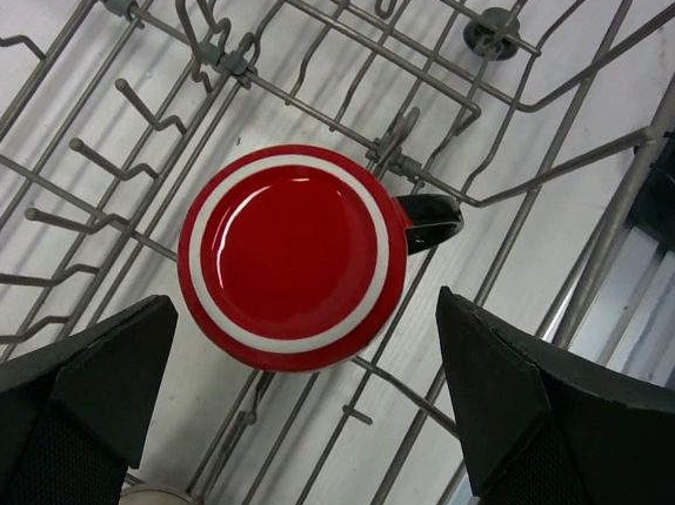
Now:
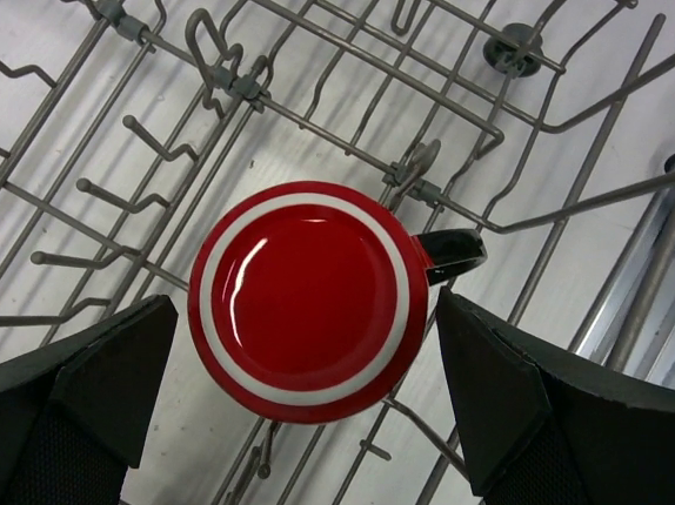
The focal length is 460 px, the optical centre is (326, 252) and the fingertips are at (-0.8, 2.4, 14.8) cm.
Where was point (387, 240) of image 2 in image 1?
[369, 198]
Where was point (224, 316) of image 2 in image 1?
[212, 270]
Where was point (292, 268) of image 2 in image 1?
[279, 225]
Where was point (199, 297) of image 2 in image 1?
[188, 254]
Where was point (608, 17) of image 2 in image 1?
[580, 0]
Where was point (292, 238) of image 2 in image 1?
[279, 198]
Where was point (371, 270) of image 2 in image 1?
[352, 228]
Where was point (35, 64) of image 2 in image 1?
[25, 34]
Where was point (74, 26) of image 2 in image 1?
[62, 1]
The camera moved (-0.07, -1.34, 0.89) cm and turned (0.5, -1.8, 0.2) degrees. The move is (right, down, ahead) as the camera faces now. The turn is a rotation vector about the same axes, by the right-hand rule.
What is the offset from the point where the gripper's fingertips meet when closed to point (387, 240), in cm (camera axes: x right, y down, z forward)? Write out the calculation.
Same point in image 1: (369, 198)
Lens distortion: small
With the camera's turn undone = (369, 198) rotated by (-0.5, 1.8, -0.2) degrees = (383, 202)
Disparity in y = 202 - 240 = -38 px
Pixels from centre = 202 - 252 = -50 px
Depth = (focal length * move down - pixels from centre * move ahead) / disparity = (460 * (-1.34) - (-50) * 0.89) / (-38) = (-616.4 - (-44.5)) / (-38) = -571.9 / (-38) = 15.0 cm
Right of the camera = (x - centre x) * depth / focal length = (387 - 326) * 15.0 / 460 = 2.0 cm
Down from the camera = (y - centre y) * depth / focal length = (240 - 252) * 15.0 / 460 = -0.4 cm
From the fingertips = (right, down, depth) - fingertips = (2.0, -0.4, 15.0) - (-0.8, 2.4, 14.8) = (2.8, -2.8, 0.2) cm
Is that point where the fingertips would close? no
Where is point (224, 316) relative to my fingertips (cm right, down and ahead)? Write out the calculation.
Same point in image 1: (212, 270)
Lens distortion: small
With the camera's turn undone = (212, 270) rotated by (-0.5, 1.8, -0.2) degrees = (227, 274)
Disparity in y = 274 - 316 = -42 px
Pixels from centre = 274 - 252 = 22 px
Depth = (focal length * move down - pixels from centre * move ahead) / disparity = (460 * (-1.34) - 22 * 0.89) / (-42) = (-616.4 - 19.58) / (-42) = -635.98 / (-42) = 15.1 cm
Right of the camera = (x - centre x) * depth / focal length = (224 - 326) * 15.1 / 460 = -3.3 cm
Down from the camera = (y - centre y) * depth / focal length = (316 - 252) * 15.1 / 460 = 2.1 cm
From the fingertips = (right, down, depth) - fingertips = (-3.3, 2.1, 15.1) - (-0.8, 2.4, 14.8) = (-2.5, -0.3, 0.3) cm
Is that point where the fingertips would close? maybe
